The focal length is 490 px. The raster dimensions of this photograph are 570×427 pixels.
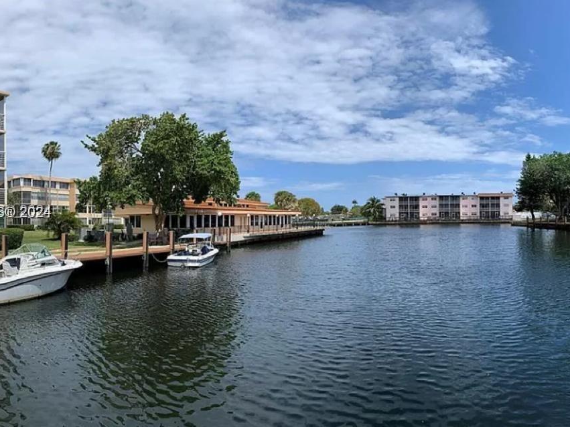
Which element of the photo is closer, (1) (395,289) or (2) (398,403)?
(2) (398,403)

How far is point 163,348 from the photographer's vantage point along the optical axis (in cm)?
1571

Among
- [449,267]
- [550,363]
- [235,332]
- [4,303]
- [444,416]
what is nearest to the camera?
[444,416]

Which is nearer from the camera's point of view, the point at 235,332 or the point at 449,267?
the point at 235,332

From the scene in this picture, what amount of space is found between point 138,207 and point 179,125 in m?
18.0

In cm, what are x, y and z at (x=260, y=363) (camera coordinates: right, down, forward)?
(-58, 408, 1362)

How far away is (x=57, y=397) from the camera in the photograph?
12080 mm

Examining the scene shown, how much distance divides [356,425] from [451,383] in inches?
118

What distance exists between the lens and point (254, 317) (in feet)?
63.9

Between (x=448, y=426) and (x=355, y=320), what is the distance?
8855 mm

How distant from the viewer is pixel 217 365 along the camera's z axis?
1375cm

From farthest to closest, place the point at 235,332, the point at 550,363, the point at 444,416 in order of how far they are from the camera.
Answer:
1. the point at 235,332
2. the point at 550,363
3. the point at 444,416

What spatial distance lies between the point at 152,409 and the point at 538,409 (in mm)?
8175

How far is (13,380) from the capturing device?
44.0 ft

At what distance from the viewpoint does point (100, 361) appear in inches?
580

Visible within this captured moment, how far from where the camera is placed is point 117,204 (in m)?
48.1

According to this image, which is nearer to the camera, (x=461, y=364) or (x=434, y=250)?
(x=461, y=364)

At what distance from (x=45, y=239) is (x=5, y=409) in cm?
4404

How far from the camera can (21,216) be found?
4838 centimetres

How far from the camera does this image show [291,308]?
20.8 m

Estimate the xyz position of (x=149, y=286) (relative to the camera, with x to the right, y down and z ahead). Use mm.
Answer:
(-7126, 3945, 28329)

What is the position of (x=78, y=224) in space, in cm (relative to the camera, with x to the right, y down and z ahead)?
(-2160, 120, 5764)

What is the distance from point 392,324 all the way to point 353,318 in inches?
67.9
